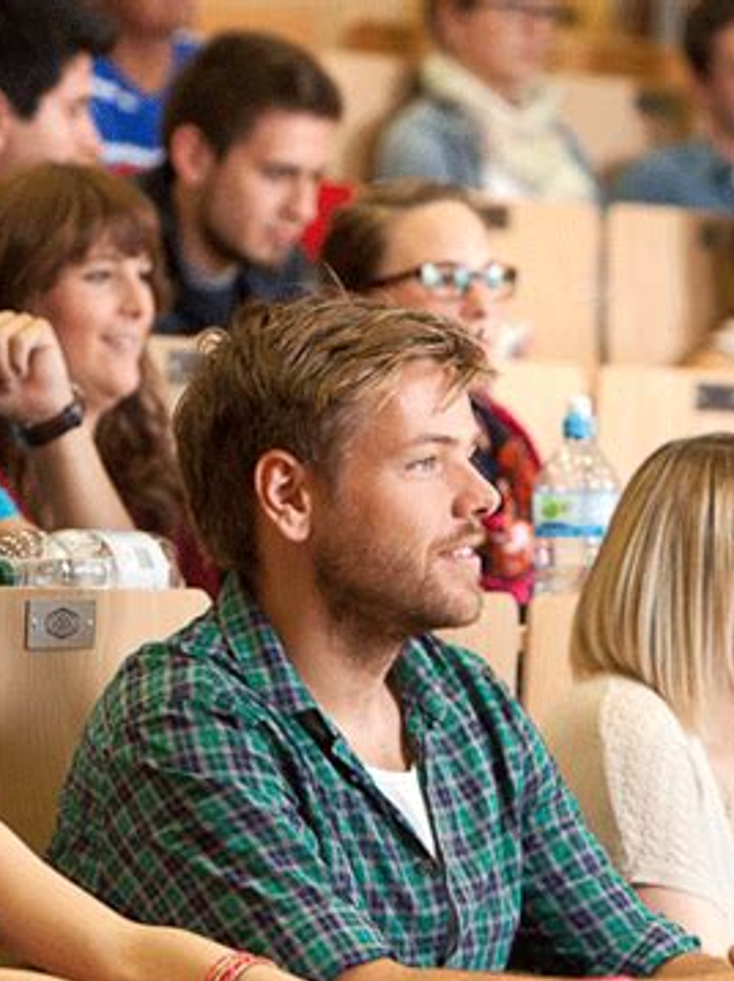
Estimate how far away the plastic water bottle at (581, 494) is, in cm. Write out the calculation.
Edges: (596, 426), (535, 591)
Physical size ≈ 23.4 cm
Size in pixels = √((596 − 535)² + (591 − 426)²) = 176 px
Focal length ≈ 5650 px
Distance = focal length × physical size ÷ size in pixels = 5650 × 23.4 ÷ 176 = 751.2 cm
